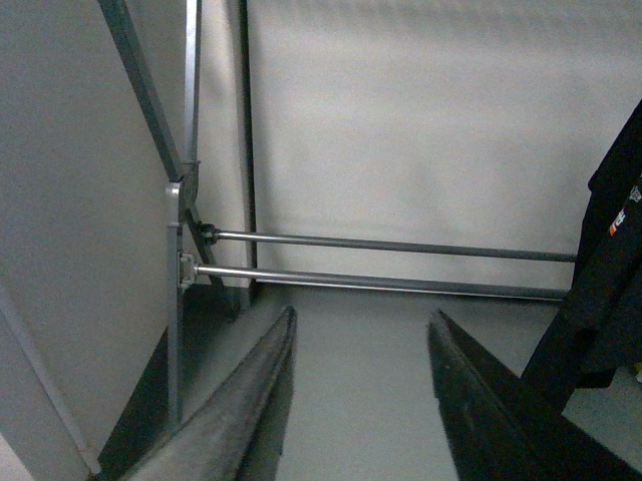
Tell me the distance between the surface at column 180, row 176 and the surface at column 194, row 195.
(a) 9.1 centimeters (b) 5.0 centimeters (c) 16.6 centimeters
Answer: a
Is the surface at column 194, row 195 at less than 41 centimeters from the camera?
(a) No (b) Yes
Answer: a
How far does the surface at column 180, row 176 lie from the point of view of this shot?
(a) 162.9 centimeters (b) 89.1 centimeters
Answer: b
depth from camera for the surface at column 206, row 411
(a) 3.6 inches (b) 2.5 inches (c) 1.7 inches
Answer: b
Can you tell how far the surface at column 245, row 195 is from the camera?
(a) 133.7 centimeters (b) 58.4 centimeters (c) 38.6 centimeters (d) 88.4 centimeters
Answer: a
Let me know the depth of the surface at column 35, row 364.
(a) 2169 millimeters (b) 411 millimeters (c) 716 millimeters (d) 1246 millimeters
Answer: c
